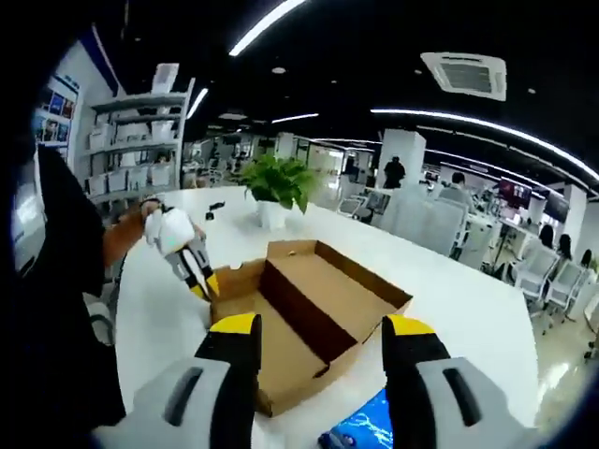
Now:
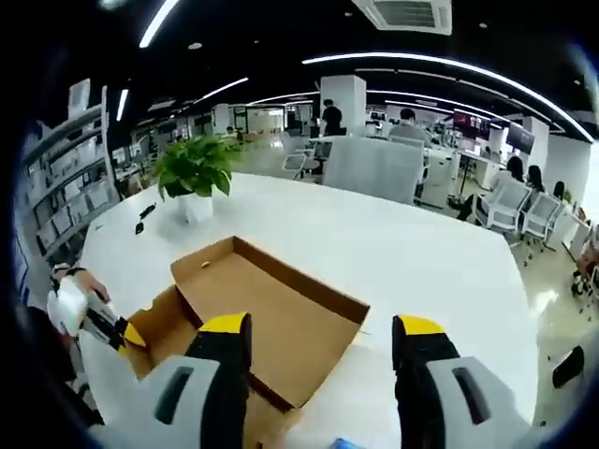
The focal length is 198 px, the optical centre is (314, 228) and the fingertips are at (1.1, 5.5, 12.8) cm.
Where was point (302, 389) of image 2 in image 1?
[362, 330]
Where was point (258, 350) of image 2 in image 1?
[333, 307]
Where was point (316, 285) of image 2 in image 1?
[376, 279]
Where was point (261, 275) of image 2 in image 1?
[335, 271]
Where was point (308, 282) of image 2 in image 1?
[370, 276]
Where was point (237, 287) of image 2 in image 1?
[318, 272]
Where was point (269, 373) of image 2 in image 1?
[340, 320]
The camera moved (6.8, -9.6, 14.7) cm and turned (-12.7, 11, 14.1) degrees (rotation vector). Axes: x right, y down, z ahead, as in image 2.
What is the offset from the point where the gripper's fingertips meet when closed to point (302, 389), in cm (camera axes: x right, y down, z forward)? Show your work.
Same point in image 1: (362, 330)
Lens distortion: too large to triangulate
Depth by eye ≈ 16.7 cm
Right of the camera ≈ -1.3 cm
Down from the camera ≈ 18.2 cm
Offset = (right, down, depth) − fingertips = (-1.3, 18.2, 16.7) − (1.1, 5.5, 12.8) = (-2.4, 12.7, 3.9) cm
Between the fingers? no
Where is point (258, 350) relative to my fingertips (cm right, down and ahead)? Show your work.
Same point in image 1: (333, 307)
Lens distortion: too large to triangulate
Depth by eye ≈ 20.9 cm
Right of the camera ≈ -7.0 cm
Down from the camera ≈ 15.5 cm
Offset = (right, down, depth) − fingertips = (-7.0, 15.5, 20.9) − (1.1, 5.5, 12.8) = (-8.1, 10.0, 8.1) cm
Between the fingers? no
